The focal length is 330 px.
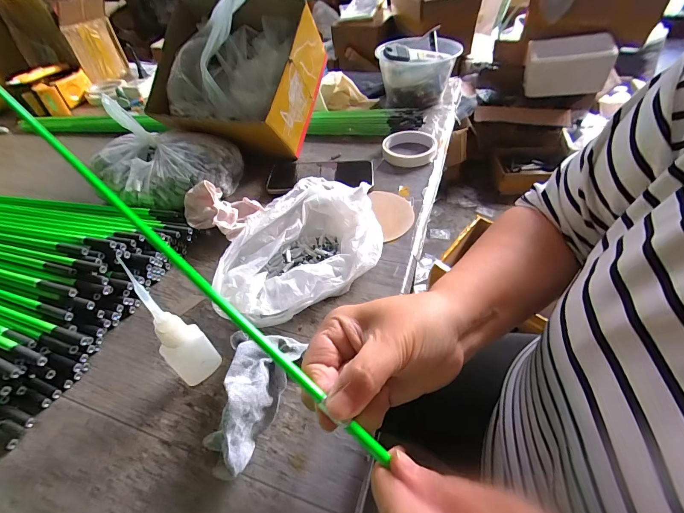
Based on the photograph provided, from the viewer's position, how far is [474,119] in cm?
144.7

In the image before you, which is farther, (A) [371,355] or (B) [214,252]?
(B) [214,252]

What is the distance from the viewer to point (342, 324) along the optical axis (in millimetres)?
210

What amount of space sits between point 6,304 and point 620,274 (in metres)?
0.518

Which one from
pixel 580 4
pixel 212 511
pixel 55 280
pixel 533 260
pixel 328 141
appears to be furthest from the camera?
pixel 580 4

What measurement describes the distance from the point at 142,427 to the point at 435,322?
0.866ft

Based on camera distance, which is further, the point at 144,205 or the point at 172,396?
the point at 144,205

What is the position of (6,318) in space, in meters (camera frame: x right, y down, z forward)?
(-0.326, 0.060, 0.323)

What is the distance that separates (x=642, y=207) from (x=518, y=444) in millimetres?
204

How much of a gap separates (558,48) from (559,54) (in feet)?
0.071

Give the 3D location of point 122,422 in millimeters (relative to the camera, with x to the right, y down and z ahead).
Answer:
(-191, 144, 289)

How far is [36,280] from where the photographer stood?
0.341 meters

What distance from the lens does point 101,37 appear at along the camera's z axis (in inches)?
32.55

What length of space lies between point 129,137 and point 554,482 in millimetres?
623

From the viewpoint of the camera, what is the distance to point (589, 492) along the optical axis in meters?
0.182

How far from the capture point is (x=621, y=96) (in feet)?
5.238

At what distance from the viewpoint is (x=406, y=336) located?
18.8 cm

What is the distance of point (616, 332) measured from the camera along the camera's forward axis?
0.596 ft

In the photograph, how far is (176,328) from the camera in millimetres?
265

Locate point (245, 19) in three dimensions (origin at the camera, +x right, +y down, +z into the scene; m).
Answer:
(-0.152, -0.374, 0.526)

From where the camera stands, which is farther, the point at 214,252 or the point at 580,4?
the point at 580,4

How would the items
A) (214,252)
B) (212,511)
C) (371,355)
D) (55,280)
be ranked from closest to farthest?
(371,355), (212,511), (55,280), (214,252)

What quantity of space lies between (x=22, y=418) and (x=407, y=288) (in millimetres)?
376
